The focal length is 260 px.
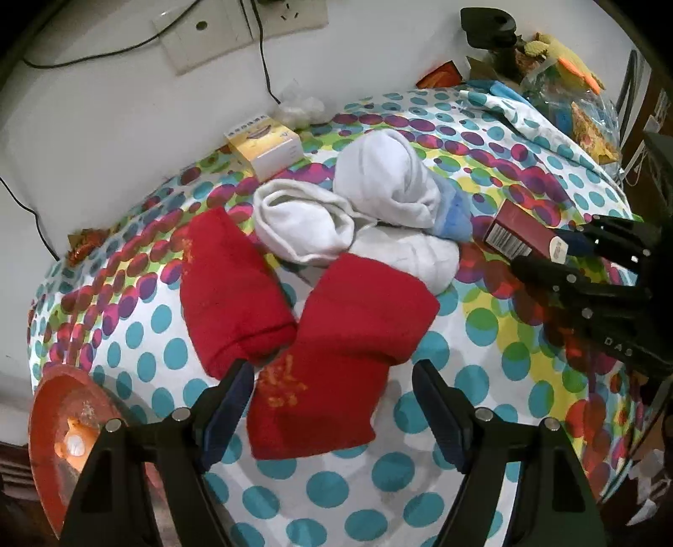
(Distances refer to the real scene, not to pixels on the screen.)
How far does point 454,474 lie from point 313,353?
0.111 m

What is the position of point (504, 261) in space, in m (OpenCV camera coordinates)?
(0.123, -0.020, 0.154)

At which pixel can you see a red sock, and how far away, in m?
(345, 354), 0.096 m

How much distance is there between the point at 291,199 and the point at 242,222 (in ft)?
0.309

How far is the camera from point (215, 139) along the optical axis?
0.783 feet

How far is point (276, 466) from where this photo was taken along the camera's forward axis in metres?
0.121

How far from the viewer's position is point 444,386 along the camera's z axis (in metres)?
0.084

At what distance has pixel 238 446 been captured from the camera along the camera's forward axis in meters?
0.127

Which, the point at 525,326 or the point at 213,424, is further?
the point at 525,326

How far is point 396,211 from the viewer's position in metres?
0.114

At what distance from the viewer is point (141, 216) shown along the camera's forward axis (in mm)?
226

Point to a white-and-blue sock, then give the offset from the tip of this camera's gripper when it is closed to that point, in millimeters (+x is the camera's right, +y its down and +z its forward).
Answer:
(387,185), offset (24, -80, -27)

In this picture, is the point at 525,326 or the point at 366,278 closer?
the point at 366,278

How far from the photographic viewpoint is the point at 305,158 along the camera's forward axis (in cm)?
22.1

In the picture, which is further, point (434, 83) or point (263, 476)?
point (434, 83)

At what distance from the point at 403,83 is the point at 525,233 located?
0.942ft

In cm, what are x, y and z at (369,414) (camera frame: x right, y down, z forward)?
(1.6, 5.4, 10.3)

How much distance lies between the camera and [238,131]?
21.4 centimetres

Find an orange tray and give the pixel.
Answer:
[63,425]

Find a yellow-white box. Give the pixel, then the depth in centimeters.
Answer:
(265,145), 19.3 centimeters

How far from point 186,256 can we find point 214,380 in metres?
0.080
